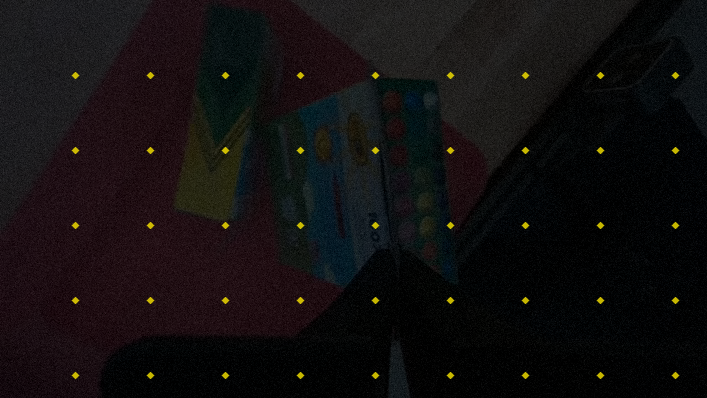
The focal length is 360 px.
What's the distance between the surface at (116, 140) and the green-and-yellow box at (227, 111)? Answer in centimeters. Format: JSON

{"result_cm": 10.6}

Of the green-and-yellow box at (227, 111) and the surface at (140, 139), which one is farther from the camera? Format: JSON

{"result": "surface at (140, 139)"}

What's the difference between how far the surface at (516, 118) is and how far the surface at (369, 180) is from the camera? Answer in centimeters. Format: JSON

{"result_cm": 16.9}

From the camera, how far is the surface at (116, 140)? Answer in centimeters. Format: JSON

{"result_cm": 22.5}

